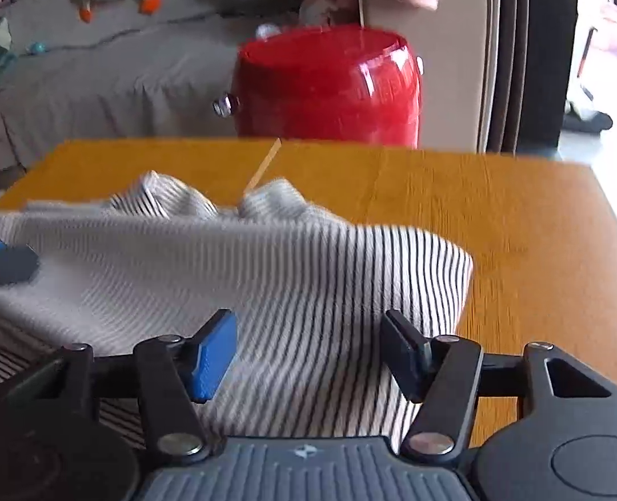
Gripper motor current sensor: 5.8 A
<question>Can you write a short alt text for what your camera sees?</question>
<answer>A black gripper with blue finger pads reaches over a striped cloth on a wooden table.</answer>
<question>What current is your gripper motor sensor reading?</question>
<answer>5.8 A</answer>
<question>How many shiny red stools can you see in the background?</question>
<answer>There is one shiny red stool.</answer>
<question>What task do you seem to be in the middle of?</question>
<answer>Handling or folding striped fabric</answer>
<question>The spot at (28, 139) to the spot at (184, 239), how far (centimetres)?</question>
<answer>117.5 centimetres</answer>
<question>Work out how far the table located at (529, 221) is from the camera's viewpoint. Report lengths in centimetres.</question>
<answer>25.4 centimetres</answer>
